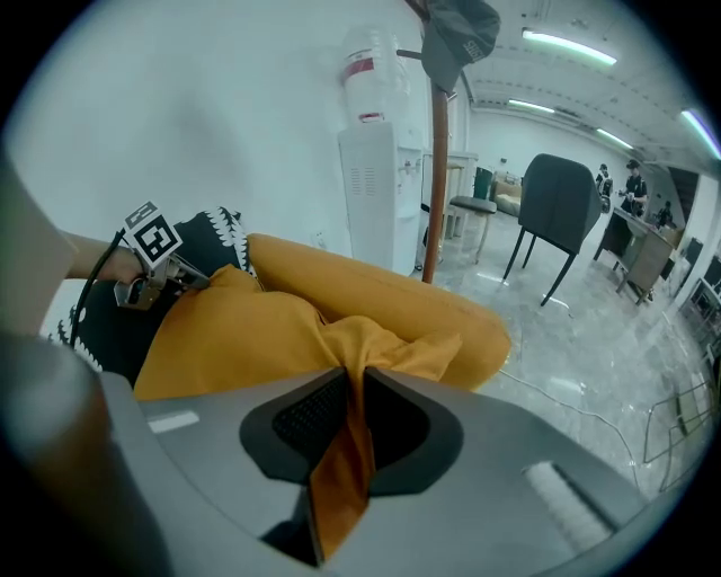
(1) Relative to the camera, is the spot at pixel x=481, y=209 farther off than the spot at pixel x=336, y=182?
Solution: yes
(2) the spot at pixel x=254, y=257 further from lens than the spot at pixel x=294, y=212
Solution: no
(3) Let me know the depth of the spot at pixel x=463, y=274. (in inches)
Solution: 39.4 inches
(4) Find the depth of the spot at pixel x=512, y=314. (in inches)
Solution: 28.2 inches
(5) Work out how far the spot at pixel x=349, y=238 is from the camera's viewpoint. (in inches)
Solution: 35.2 inches
